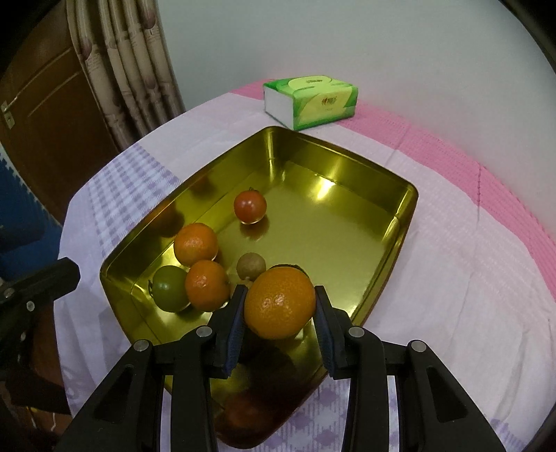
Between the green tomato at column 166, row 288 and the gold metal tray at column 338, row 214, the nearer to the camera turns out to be the green tomato.
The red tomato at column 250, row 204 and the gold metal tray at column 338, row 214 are 3.4 inches apart.
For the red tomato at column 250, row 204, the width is 1.2 inches.
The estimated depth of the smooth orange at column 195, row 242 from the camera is 6.2 inches.
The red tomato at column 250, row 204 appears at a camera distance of 7.3 inches.
